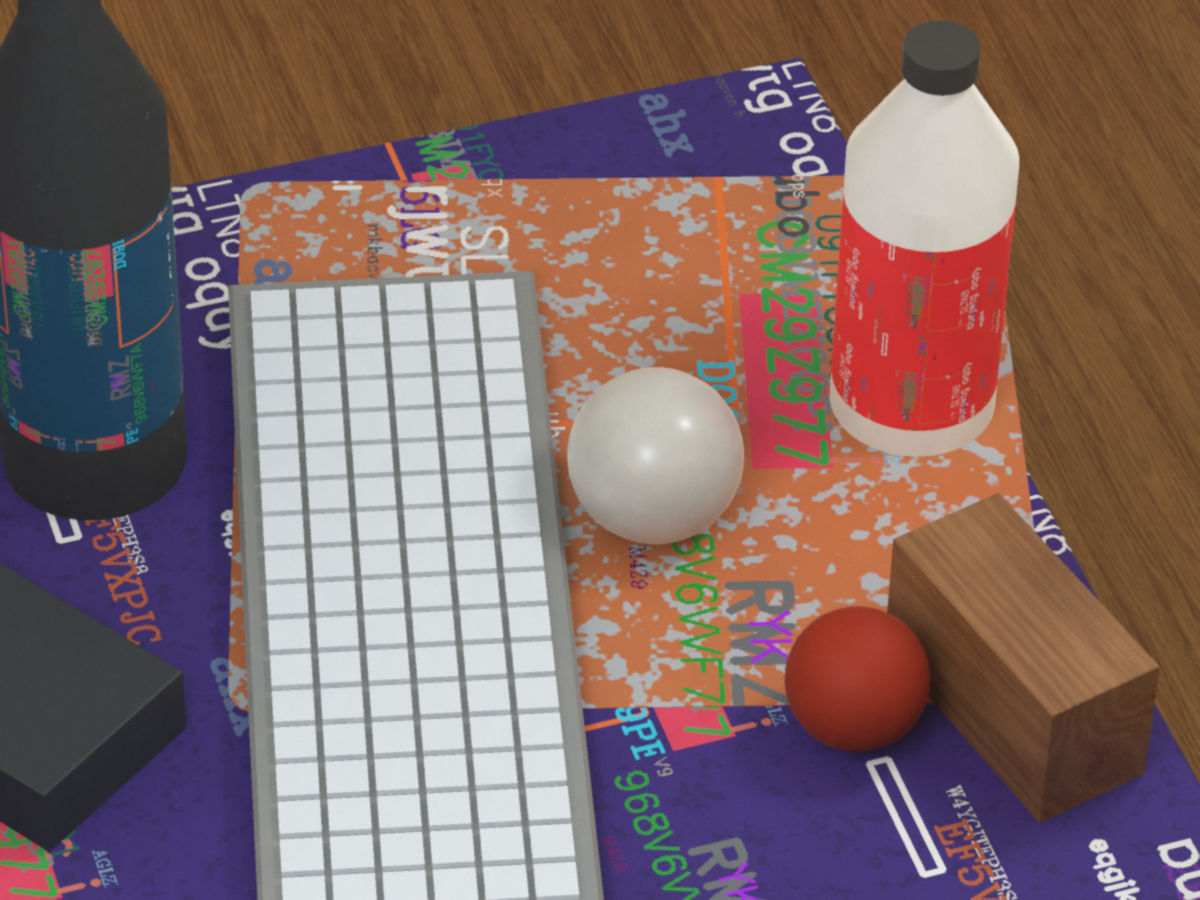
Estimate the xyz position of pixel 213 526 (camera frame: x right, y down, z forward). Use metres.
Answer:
(-0.157, 0.031, 2.039)

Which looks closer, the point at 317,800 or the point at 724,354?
the point at 317,800

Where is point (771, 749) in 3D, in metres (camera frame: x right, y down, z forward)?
(0.067, 0.117, 1.958)

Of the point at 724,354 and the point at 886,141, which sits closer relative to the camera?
the point at 886,141

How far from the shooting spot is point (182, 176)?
11.638ft

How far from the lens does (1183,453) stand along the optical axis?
11.046ft

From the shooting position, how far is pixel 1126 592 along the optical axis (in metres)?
3.275

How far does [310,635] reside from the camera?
1.978 m

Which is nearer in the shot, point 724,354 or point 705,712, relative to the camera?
point 705,712

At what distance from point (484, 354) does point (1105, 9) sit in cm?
168.4

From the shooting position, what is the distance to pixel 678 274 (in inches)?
84.60

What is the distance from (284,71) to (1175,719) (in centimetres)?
86.1

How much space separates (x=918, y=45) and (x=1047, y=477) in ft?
4.628

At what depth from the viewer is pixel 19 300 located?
1.961 metres

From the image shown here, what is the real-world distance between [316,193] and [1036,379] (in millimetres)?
1305

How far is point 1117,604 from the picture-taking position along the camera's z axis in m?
3.268

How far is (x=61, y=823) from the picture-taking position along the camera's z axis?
75.27 inches
